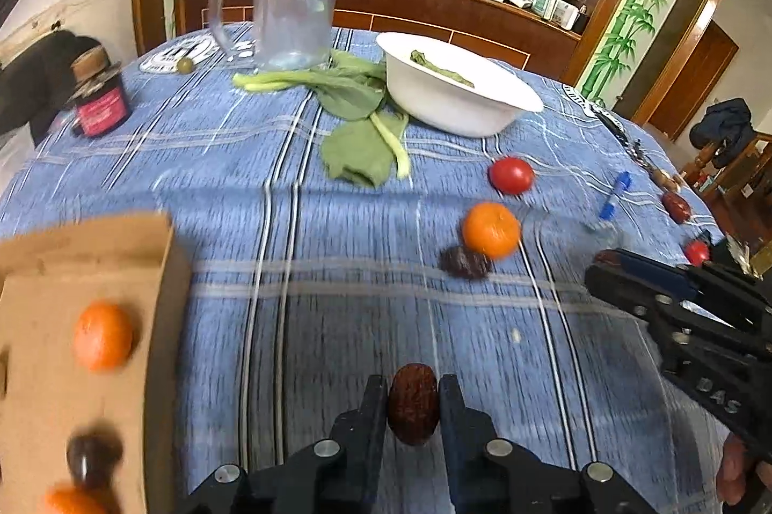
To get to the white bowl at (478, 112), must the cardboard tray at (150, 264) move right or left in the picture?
right

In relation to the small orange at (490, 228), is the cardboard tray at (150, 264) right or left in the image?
left

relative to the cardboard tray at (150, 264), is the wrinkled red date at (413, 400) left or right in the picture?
right

